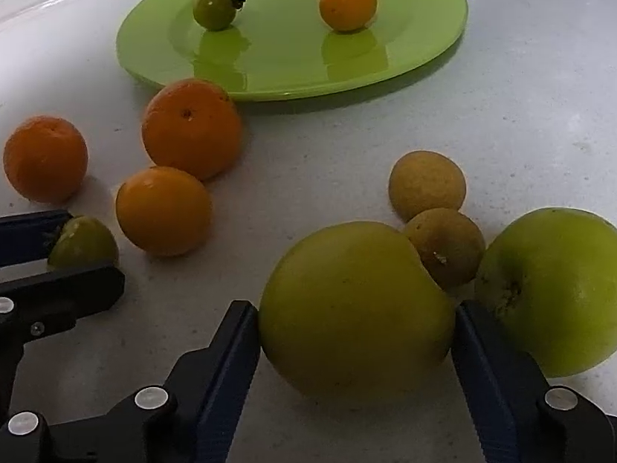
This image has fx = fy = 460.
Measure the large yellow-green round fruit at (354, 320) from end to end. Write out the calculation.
True span ~ 4.5 cm
Edges: (297, 242), (405, 391)
Span in pixels = sqrt((405 - 297)**2 + (391 - 242)**2) = 184 px
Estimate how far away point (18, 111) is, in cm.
23.1
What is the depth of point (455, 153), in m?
0.196
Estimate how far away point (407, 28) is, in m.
0.250
